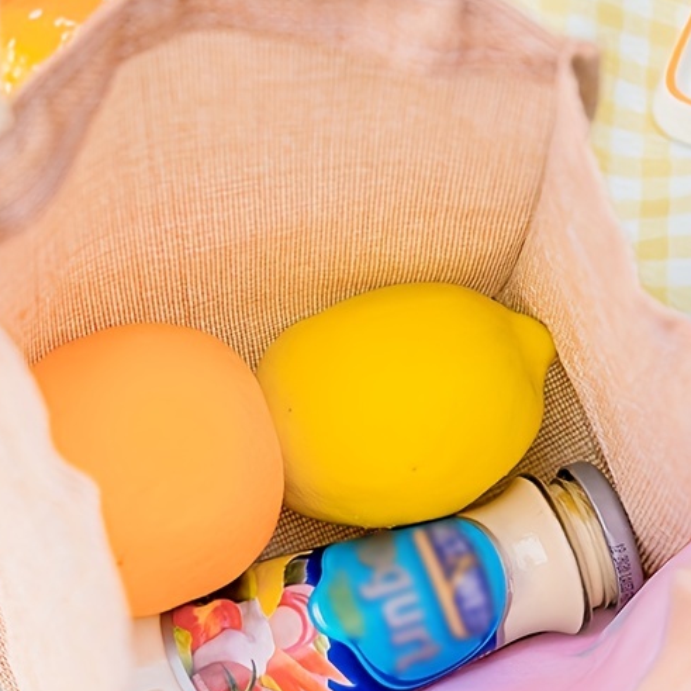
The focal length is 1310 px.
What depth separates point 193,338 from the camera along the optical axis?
0.54 m

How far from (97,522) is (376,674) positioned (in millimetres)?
169

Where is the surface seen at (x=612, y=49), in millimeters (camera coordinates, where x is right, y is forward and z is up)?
(158, 776, 174)

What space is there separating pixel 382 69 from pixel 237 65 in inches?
2.2

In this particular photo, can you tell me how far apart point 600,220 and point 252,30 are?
5.9 inches

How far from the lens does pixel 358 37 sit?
50cm

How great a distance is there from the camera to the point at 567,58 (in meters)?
0.48

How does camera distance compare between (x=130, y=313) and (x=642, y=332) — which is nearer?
(x=642, y=332)

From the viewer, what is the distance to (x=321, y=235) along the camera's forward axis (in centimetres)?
58

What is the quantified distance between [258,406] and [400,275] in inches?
4.0

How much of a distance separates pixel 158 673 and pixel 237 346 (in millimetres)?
165

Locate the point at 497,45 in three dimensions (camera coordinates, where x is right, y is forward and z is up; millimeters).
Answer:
(57, 493, 112)

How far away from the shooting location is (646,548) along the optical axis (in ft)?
1.72

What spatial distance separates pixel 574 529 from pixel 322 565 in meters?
0.10

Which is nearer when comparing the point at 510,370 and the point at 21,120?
the point at 21,120

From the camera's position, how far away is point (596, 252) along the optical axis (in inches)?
19.1

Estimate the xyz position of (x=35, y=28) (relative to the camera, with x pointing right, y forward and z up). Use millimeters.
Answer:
(-162, 699, 166)

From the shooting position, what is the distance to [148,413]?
0.50m

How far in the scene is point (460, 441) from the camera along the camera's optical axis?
1.72ft

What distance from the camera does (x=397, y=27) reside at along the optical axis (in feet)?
1.62
